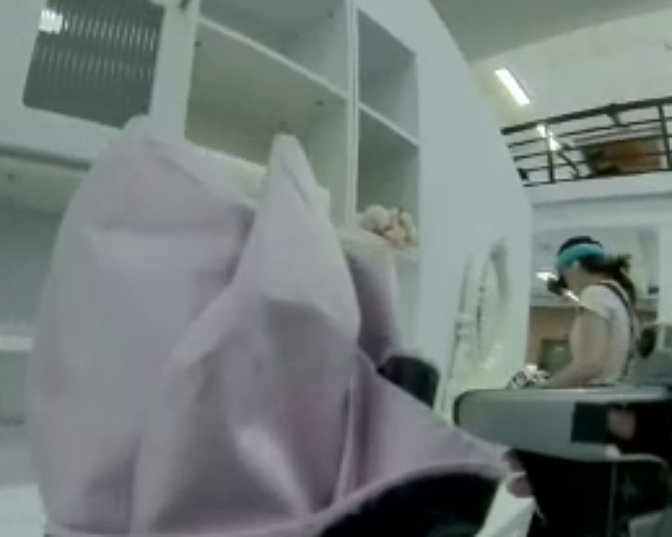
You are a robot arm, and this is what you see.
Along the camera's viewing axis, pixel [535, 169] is 175.2 in out.
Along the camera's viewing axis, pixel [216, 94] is 32.4 in out.
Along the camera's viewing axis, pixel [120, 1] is 19.7 in out.
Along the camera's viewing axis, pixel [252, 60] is 28.7 in out.
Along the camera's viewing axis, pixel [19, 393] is 20.5 in out.
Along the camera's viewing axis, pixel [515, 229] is 96.3 in out.
